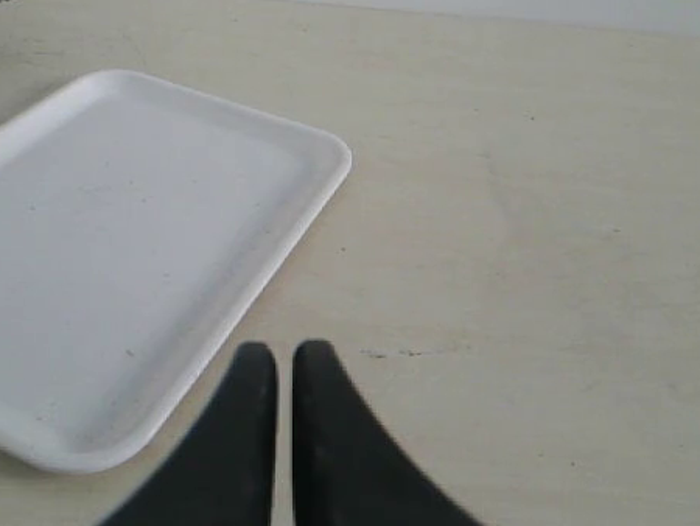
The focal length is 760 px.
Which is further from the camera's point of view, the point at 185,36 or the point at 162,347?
the point at 185,36

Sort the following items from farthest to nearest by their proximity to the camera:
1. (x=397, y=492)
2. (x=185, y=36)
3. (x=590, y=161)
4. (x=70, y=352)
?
(x=185, y=36), (x=590, y=161), (x=70, y=352), (x=397, y=492)

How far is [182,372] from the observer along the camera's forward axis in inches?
12.75

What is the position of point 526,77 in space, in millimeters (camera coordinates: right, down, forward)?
(134, -141, 583)

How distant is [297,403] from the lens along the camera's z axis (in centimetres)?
10.0

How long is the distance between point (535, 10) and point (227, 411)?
2.061 ft

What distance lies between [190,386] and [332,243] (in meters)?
0.120

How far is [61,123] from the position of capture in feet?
1.532

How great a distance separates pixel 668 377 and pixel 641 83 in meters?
0.307

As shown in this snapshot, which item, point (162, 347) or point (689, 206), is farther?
point (689, 206)

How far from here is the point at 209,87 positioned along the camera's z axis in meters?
0.522

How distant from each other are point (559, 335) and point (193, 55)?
0.340 meters

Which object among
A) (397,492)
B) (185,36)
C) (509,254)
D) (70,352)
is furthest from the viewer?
(185,36)

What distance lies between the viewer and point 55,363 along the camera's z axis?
0.326m

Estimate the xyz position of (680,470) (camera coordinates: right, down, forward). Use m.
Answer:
(0.129, 0.081, 0.325)

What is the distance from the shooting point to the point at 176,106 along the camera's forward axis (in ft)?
1.623

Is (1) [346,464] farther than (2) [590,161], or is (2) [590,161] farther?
(2) [590,161]

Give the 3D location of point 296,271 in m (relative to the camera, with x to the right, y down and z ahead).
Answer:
(-0.027, 0.004, 0.387)

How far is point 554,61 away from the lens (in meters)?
0.610

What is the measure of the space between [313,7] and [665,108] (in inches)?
11.49

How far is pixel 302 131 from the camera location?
0.477 m

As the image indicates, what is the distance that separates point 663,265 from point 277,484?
14.54 inches

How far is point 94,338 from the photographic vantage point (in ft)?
1.113
